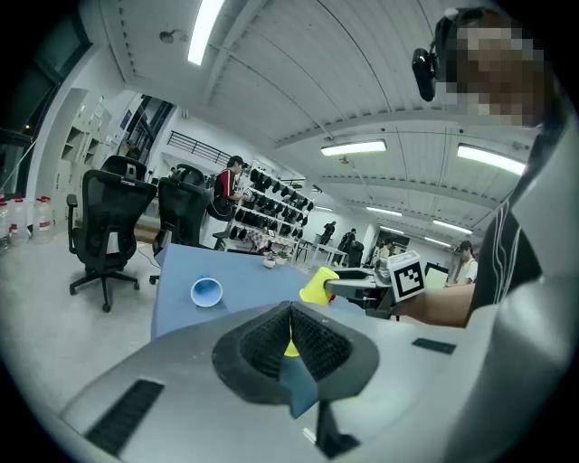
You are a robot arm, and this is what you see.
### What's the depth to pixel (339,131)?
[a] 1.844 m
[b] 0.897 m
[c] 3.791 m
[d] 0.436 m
a

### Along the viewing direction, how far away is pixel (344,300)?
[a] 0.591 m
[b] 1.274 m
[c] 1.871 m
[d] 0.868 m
a

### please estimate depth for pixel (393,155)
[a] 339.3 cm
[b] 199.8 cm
b

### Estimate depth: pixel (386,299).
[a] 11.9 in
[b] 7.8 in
b

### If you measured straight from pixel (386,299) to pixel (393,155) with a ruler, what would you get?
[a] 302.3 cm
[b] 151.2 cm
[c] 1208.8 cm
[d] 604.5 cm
a

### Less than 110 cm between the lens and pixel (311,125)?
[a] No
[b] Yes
a

